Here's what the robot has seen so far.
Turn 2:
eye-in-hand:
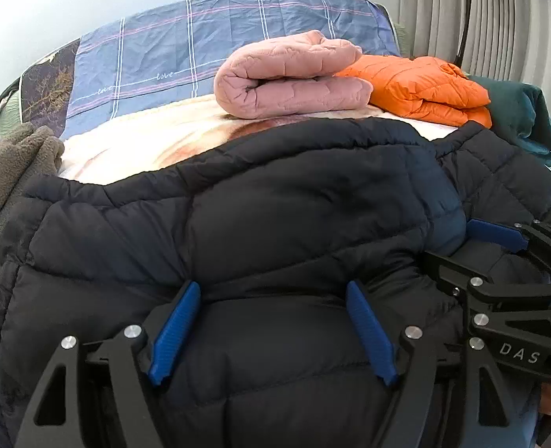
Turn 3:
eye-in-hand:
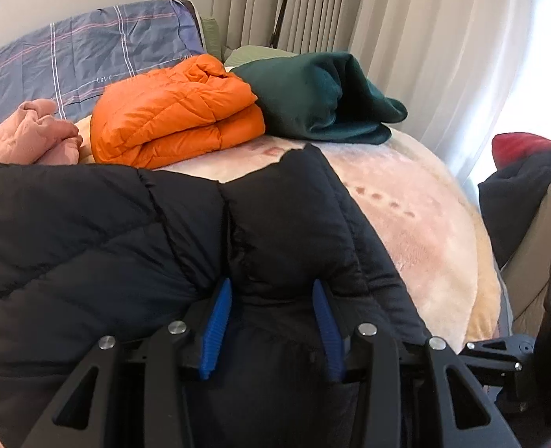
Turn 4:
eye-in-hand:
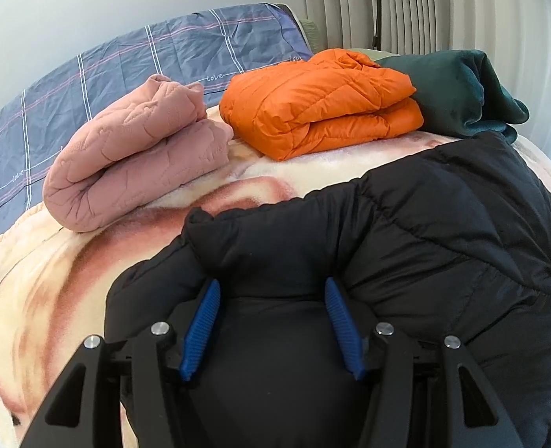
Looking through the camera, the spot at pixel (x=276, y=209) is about 0.122 metres away.
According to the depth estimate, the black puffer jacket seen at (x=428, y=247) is 0.097 metres from the camera.
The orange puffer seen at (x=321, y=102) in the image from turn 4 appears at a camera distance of 0.224 metres.
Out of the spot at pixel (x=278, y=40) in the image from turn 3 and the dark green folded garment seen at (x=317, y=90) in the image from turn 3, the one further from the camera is the spot at pixel (x=278, y=40) in the image from turn 3.
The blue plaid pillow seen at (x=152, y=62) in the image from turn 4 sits 0.685 metres from the camera.
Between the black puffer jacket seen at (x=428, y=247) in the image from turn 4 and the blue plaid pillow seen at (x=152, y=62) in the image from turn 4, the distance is 1.011 metres.
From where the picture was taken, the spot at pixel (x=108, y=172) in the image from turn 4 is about 0.212 metres away.
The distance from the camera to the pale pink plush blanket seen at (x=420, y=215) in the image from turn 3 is 0.257 metres.
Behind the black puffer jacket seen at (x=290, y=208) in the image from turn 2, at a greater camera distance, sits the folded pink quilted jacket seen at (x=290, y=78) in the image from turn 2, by 0.181 metres.
